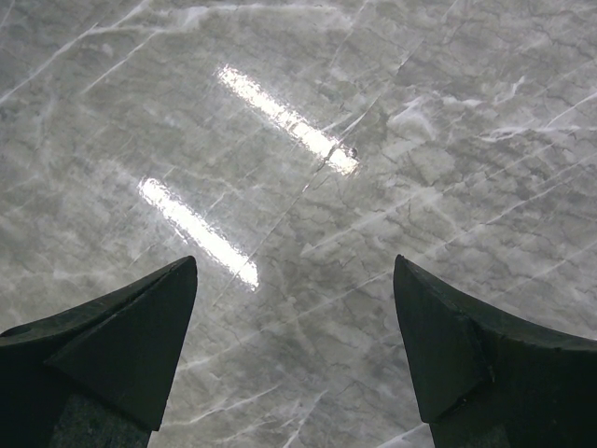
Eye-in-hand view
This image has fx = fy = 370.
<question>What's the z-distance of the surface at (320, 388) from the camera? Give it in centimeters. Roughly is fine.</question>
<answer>19 cm</answer>
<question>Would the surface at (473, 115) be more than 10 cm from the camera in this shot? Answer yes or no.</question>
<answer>yes</answer>
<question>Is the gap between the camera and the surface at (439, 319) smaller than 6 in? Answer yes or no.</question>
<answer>yes</answer>
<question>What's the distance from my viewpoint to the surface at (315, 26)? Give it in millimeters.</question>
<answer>198 mm</answer>
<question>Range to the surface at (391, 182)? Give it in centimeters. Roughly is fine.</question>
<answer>19 cm</answer>
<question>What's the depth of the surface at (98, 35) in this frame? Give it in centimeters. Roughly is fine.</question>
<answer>22 cm</answer>
